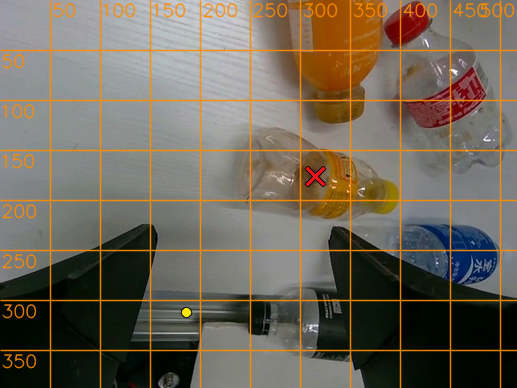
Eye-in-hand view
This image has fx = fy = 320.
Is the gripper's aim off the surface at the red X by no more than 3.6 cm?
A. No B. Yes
A
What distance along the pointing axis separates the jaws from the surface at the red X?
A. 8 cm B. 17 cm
A
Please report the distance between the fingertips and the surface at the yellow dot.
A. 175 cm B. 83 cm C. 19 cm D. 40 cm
C
